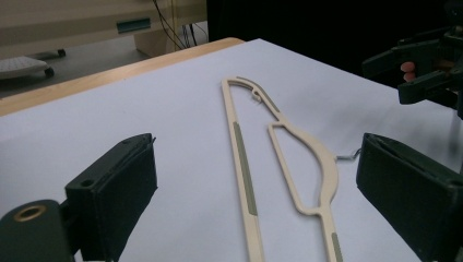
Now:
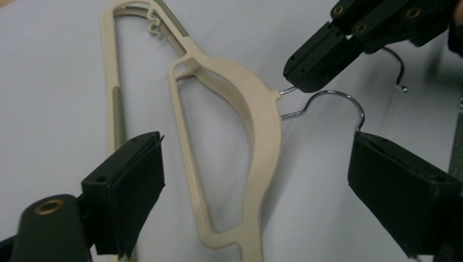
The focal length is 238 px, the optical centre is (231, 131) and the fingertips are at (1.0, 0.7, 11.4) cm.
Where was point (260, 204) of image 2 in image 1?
[330, 199]
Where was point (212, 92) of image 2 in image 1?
[296, 138]
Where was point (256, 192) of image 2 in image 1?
[329, 191]
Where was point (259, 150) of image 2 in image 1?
[326, 173]
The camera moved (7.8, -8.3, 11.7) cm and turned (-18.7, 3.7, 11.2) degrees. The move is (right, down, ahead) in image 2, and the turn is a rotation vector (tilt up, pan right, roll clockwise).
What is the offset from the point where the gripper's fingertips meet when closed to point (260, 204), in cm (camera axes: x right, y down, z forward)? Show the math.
Match in image 1: (330, 199)
Lens distortion: small
Without the rotation = (330, 199) rotated by (18.7, -3.7, -11.2) degrees = (313, 101)
Disparity in y = 101 - 204 = -103 px
Pixels from centre = 101 - 131 = -30 px
Depth = (focal length * move down - pixels from centre * move ahead) / disparity = (238 * (-8.3) - (-30) * 11.7) / (-103) = (-1975.4 - (-351)) / (-103) = -1624.4 / (-103) = 15.8 cm
Right of the camera = (x - centre x) * depth / focal length = (260 - 231) * 15.8 / 238 = 1.9 cm
Down from the camera = (y - centre y) * depth / focal length = (204 - 131) * 15.8 / 238 = 4.8 cm
From the fingertips = (right, down, depth) - fingertips = (1.9, 4.8, 15.8) - (1.0, 0.7, 11.4) = (0.9, 4.1, 4.4) cm
Would the fingertips close on that exact spot? no
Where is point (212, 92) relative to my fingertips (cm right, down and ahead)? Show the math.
Match in image 1: (296, 138)
Lens distortion: small
Without the rotation = (296, 138) rotated by (18.7, -3.7, -11.2) degrees = (275, 47)
Disparity in x = 275 - 212 = 63 px
Pixels from centre = 275 - 231 = 44 px
Depth = (focal length * move right - pixels from centre * move ahead) / disparity = (238 * 7.8 - 44 * 11.7) / 63 = (1856.4 - 514.8) / 63 = 1341.6 / 63 = 21.3 cm
Right of the camera = (x - centre x) * depth / focal length = (212 - 231) * 21.3 / 238 = -1.7 cm
Down from the camera = (y - centre y) * depth / focal length = (92 - 131) * 21.3 / 238 = -3.5 cm
From the fingertips = (right, down, depth) - fingertips = (-1.7, -3.5, 21.3) - (1.0, 0.7, 11.4) = (-2.7, -4.2, 9.9) cm
Would the fingertips close on that exact spot? no
